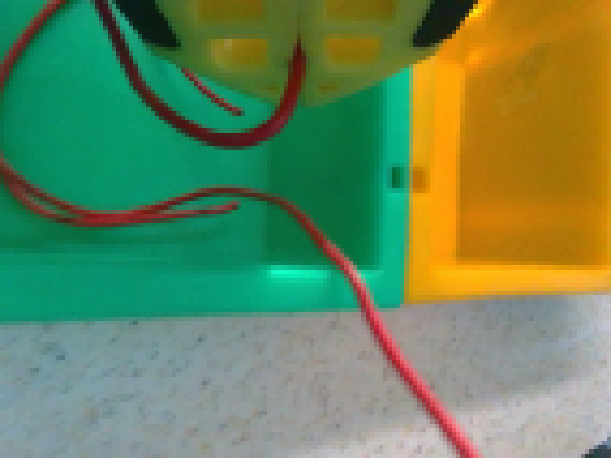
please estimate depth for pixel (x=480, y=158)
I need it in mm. 204
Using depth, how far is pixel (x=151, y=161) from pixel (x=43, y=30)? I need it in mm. 55
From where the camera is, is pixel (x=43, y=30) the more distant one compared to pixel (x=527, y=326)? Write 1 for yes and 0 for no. 0
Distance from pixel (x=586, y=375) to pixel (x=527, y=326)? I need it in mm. 90
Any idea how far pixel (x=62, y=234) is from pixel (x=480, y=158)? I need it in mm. 200
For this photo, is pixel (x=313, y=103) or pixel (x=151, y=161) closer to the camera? pixel (x=313, y=103)
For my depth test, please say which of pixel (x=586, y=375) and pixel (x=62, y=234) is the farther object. pixel (x=586, y=375)
